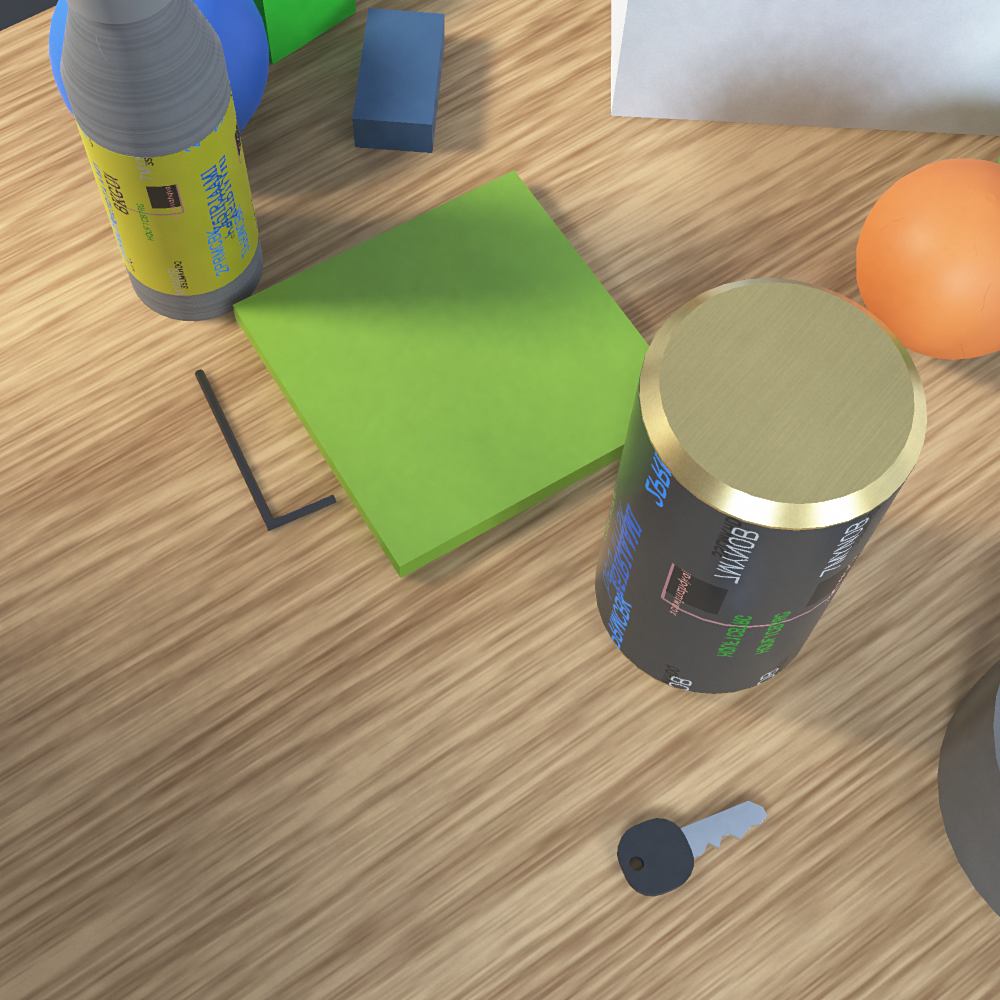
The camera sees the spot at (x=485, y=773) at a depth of 416mm.
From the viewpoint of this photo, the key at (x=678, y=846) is 405mm away.
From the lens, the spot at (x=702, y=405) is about 330mm away.
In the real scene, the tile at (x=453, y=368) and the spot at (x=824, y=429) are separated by 163mm, point to point.
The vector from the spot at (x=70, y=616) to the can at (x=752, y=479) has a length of 216mm.
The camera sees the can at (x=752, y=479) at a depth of 322mm.
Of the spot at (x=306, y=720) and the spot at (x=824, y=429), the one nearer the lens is the spot at (x=824, y=429).
